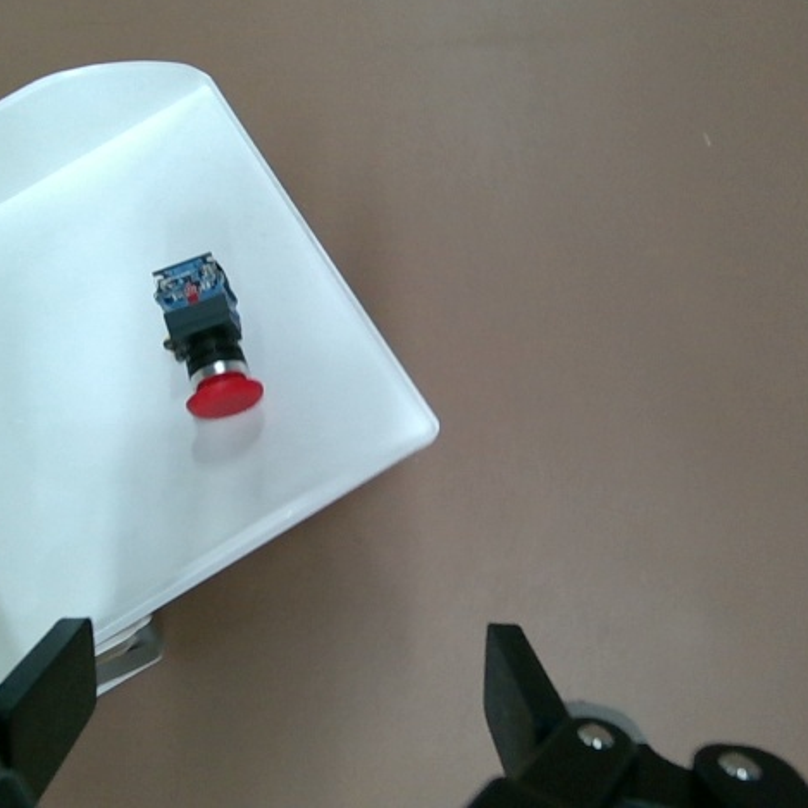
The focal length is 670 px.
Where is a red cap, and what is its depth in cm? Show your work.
Pixel: (223, 395)
Edges: (189, 407), (259, 383)
Size in pixels = √((259 − 189)² + (407 − 383)²) = 74 px
Actual size ≈ 3.6 cm
Depth = focal length × actual size / size in pixels = 670 × 3.6 / 74 = 32.6 cm
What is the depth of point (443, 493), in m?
0.47
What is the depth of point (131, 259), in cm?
37.8
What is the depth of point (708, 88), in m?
0.51
